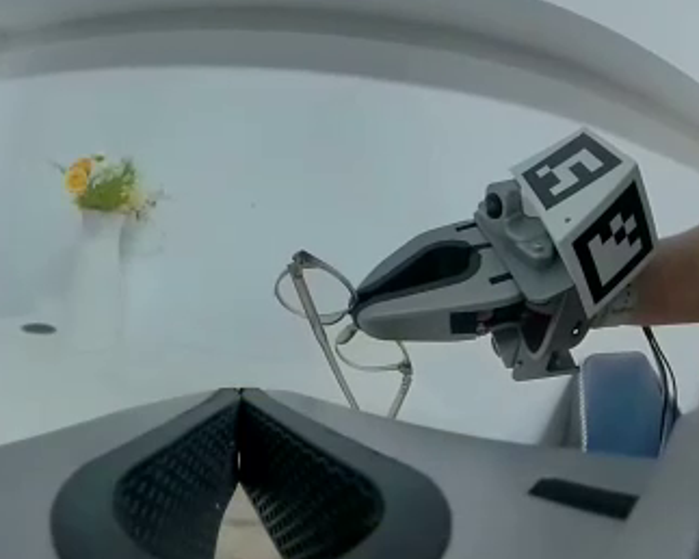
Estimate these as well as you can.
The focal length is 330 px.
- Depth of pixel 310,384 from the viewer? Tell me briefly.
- It's about 0.538 meters away.
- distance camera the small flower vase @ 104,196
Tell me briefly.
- The camera is 0.398 meters from the small flower vase @ 104,196.
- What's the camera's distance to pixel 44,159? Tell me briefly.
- 0.468 meters from the camera.
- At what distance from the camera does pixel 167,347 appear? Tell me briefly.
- 0.540 meters, roughly.
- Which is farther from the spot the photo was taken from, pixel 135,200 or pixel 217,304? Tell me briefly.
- Probably pixel 217,304.
